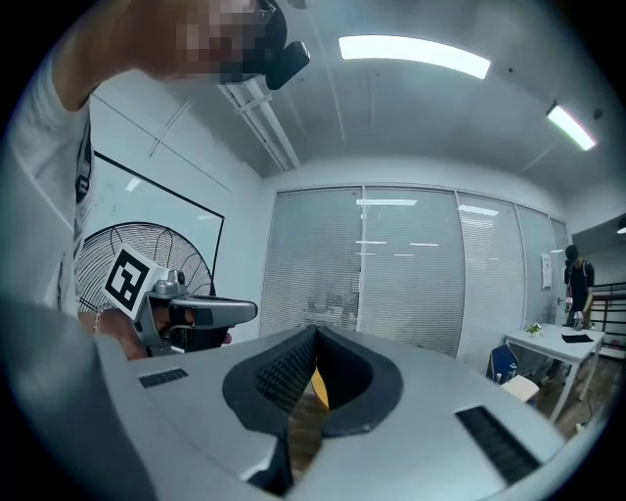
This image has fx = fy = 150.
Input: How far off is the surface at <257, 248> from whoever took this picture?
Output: The surface at <257, 248> sits about 181.5 cm away.
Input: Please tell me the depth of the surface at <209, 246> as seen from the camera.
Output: Approximately 110.9 cm.
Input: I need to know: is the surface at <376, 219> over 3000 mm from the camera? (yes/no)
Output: No.
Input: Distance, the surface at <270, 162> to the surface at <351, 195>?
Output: That's roughly 142.9 cm.
